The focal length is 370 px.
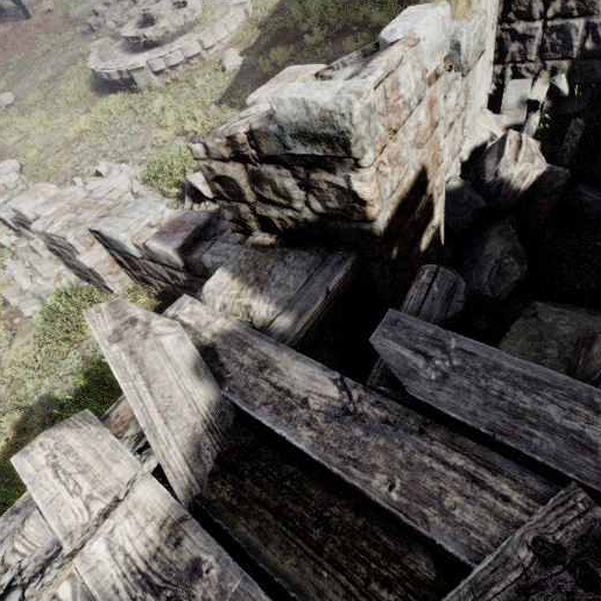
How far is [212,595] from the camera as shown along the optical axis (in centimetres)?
132

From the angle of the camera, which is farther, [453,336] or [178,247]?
[178,247]

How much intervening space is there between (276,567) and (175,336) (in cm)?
112

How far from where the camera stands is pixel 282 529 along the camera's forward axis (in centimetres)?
144

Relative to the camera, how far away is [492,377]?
60.0 inches

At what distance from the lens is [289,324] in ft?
6.86

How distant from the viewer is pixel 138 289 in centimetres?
685

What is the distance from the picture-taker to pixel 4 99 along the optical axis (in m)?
16.1

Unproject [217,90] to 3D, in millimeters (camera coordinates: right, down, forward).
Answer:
(-2298, -5846, 10033)

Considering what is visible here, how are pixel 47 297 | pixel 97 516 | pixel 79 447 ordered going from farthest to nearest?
pixel 47 297 → pixel 79 447 → pixel 97 516

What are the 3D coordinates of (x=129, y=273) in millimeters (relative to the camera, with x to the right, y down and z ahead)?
(-2987, -504, 6653)

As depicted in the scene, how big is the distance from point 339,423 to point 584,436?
2.90ft

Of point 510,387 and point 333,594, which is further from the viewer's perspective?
point 510,387

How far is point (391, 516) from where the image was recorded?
1369mm

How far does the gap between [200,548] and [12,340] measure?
8.11 m

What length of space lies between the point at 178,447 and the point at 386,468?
2.93 ft

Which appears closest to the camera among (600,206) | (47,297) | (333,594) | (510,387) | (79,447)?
(333,594)

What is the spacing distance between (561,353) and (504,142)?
8.63ft

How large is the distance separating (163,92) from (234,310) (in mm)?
11993

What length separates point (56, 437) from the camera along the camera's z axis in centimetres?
200

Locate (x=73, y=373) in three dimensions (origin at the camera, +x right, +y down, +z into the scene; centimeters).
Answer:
(-378, 119, 650)

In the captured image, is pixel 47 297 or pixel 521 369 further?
pixel 47 297

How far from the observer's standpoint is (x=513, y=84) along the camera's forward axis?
495cm
